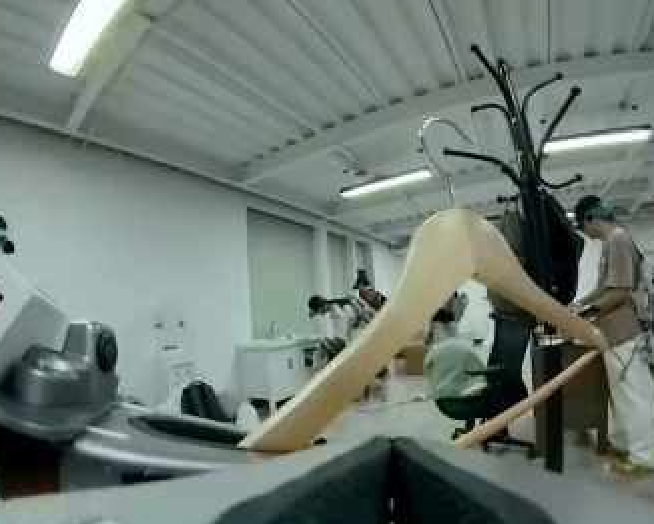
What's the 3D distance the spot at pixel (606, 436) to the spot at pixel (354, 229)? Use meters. Roughly 4.480 m in a straight line.
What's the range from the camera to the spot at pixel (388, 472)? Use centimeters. Around 9.0 cm.
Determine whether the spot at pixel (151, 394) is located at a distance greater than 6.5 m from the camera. No.
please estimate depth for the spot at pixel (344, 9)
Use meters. Around 1.705 m.
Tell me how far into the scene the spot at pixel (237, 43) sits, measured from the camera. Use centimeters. 196.3 cm, roughly.
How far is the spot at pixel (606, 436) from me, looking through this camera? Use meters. It's about 1.196 m away.
